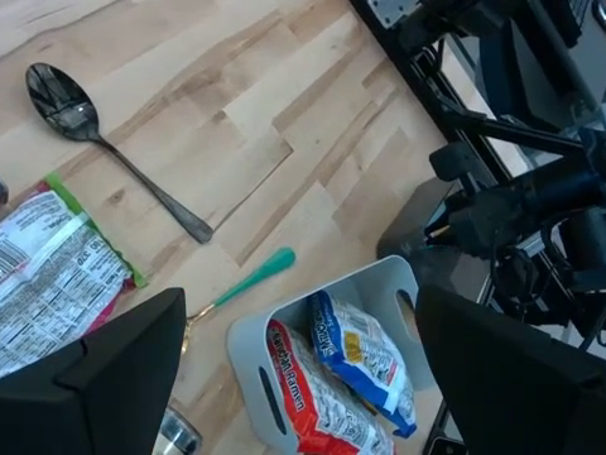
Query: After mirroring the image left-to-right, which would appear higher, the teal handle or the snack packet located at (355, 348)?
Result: The teal handle
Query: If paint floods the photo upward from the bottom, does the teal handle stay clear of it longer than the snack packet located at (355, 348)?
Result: Yes
